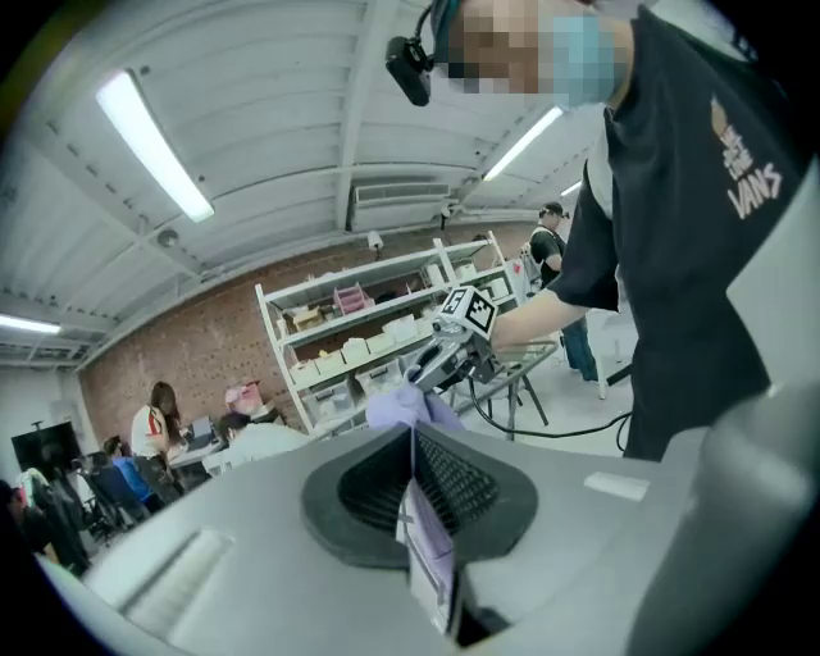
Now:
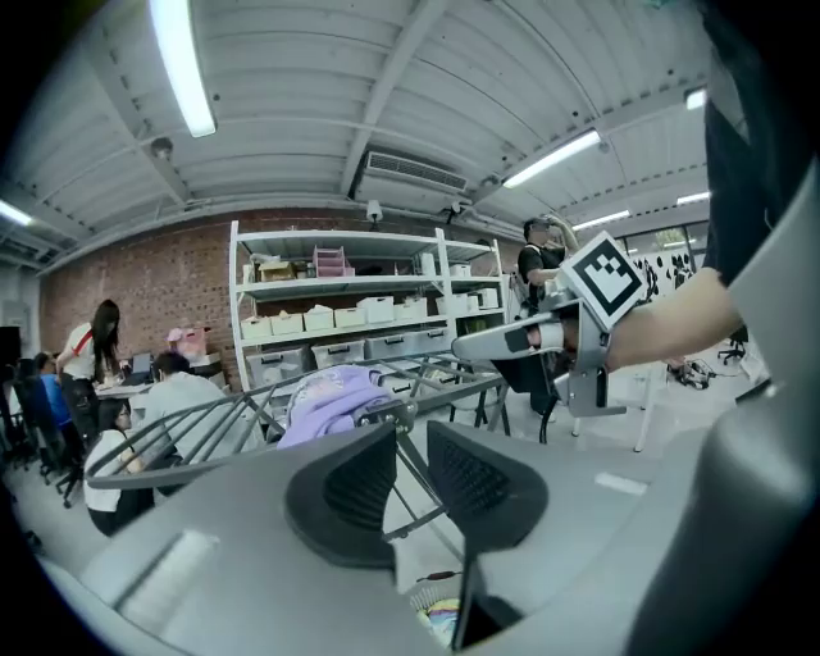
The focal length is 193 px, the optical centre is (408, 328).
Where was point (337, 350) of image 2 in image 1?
[378, 373]
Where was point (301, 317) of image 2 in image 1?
[340, 352]
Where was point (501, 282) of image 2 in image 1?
[506, 270]
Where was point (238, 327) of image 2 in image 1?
[289, 375]
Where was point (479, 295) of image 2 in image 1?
[489, 288]
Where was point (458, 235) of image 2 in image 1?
[454, 235]
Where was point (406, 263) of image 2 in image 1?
[415, 276]
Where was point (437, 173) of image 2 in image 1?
[421, 187]
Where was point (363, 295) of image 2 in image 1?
[385, 317]
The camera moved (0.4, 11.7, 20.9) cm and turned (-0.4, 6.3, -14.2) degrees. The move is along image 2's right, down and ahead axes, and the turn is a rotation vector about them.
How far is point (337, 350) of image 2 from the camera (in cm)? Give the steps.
In image 1: (378, 373)
Lens distortion: small
Corrected for the turn = (378, 373) rotated by (0.4, -6.3, 14.2) degrees = (346, 361)
Parallax in y = 361 − 350 = 11 px
Pixels from centre = 361 − 328 = 33 px
Depth = (focal length × move down − pixels from centre × move ahead) ÷ parallax = (193 × 11.7 − 33 × 20.9) ÷ 11 = (2258.1 − 689.7) ÷ 11 = 1568.4 ÷ 11 = 142.6 cm
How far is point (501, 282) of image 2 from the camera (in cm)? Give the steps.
In image 1: (506, 270)
Lens distortion: too large to triangulate
Depth ≈ 250.2 cm
